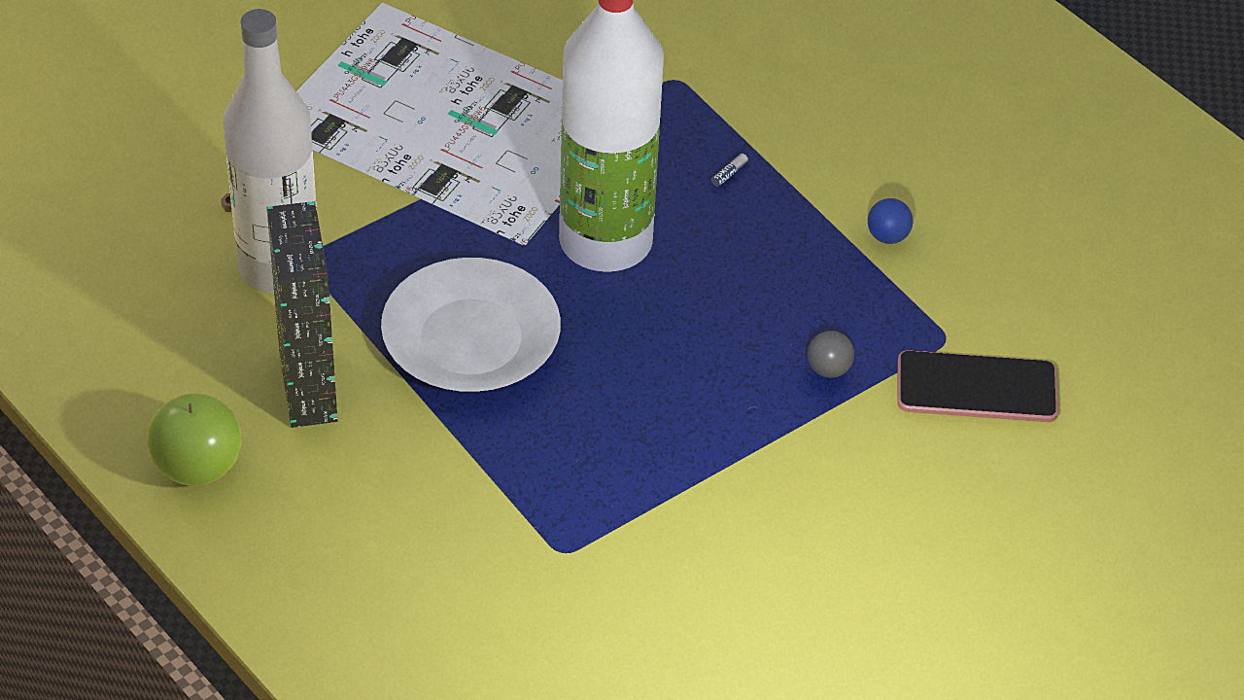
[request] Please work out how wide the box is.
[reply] It measures about 0.05m.
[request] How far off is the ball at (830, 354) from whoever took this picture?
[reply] That's 2.55m.
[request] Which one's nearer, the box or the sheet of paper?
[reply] The box, by the look of it.
